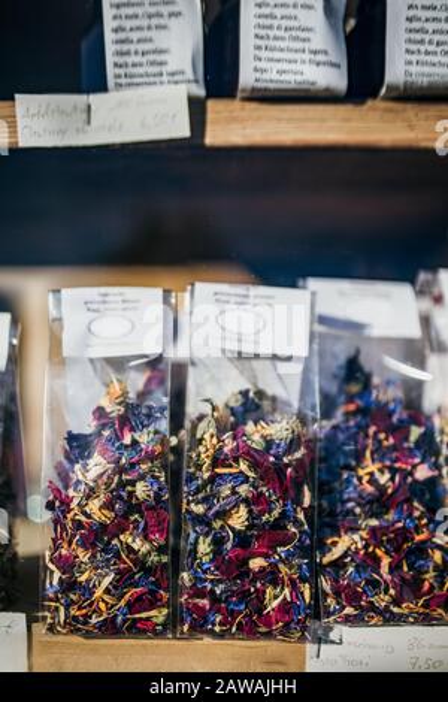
A straight line from the small paper tag at pixel x=103, y=117 to the white label sticker on bag at pixel x=250, y=321 would be 153mm long.
A straight line from the spot at pixel x=402, y=286 to the spot at pixel x=277, y=194 would be 107mm long.
A straight line from the spot at pixel x=57, y=130 to the spot at pixel x=18, y=525 would be 240mm long.
From where the picture was taken, the small paper tag at pixel x=103, y=117 is about 696mm away.
The depth at the spot at pixel x=57, y=130 is 698mm.
The white label sticker on bag at pixel x=250, y=321 lies at roughly 735mm from the camera.
